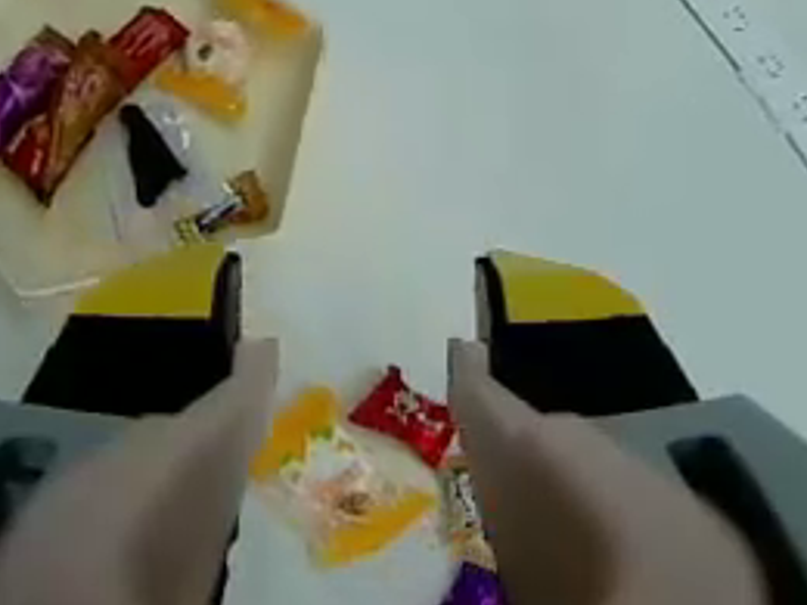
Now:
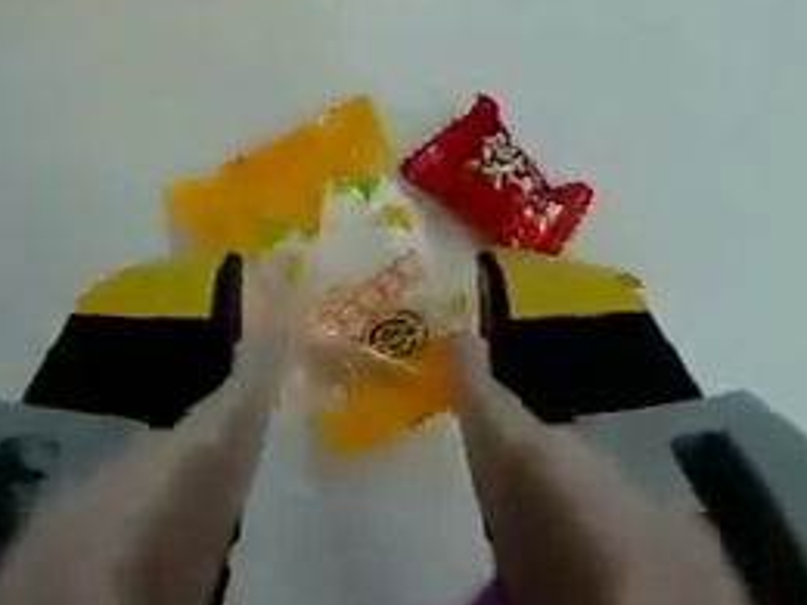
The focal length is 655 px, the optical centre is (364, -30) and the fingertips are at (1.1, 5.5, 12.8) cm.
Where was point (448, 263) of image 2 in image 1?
[380, 464]
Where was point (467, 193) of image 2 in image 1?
[388, 424]
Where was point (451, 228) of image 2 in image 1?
[381, 443]
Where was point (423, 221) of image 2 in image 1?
[362, 446]
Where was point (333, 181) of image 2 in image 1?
[310, 434]
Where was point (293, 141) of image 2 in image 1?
[286, 412]
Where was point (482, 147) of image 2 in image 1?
[393, 399]
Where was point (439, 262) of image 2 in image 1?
[374, 465]
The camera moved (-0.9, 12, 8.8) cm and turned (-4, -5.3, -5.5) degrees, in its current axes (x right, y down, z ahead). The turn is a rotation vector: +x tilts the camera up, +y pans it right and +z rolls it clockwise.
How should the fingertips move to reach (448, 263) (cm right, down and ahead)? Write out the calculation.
Match in image 1: (380, 464)
Lens distortion: too large to triangulate
Depth ~ 13.8 cm
Right of the camera ~ 1.9 cm
Down from the camera ~ 6.7 cm
Offset = (right, down, depth) - fingertips = (1.9, 6.7, 13.8) - (1.1, 5.5, 12.8) = (0.8, 1.2, 1.0) cm
Would the fingertips close on that exact spot? maybe
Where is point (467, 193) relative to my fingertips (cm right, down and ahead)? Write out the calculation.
Match in image 1: (388, 424)
Lens distortion: too large to triangulate
Depth ~ 14.5 cm
Right of the camera ~ 2.4 cm
Down from the camera ~ 5.2 cm
Offset = (right, down, depth) - fingertips = (2.4, 5.2, 14.5) - (1.1, 5.5, 12.8) = (1.3, -0.3, 1.7) cm
Would the fingertips close on that exact spot? no
